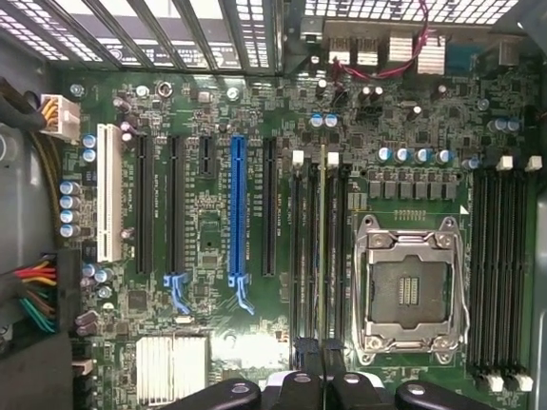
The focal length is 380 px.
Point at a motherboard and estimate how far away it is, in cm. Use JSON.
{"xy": [257, 221], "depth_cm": 25.2}
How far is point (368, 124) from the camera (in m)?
0.254
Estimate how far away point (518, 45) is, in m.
0.237
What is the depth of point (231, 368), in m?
0.254
